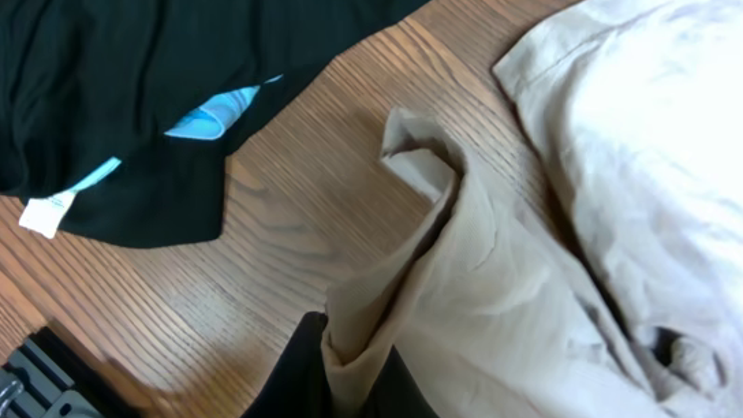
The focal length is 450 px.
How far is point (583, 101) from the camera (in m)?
0.293
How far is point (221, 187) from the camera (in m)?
0.325
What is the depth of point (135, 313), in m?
0.342
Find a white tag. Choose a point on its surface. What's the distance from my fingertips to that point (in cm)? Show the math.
Where the fingertips would meet: at (344, 337), depth ≈ 9.5 cm
White tag: at (44, 212), depth ≈ 32.3 cm
Ahead = object depth - fingertip depth = 32.3 - 9.5 = 22.8 cm
Right of the fingertips ≈ -22.3 cm
Down from the fingertips ≈ -1.0 cm
Total distance = √(ahead² + right² + down²) = √(22.8² + (-22.3)² + (-1.0)²) = 31.9 cm
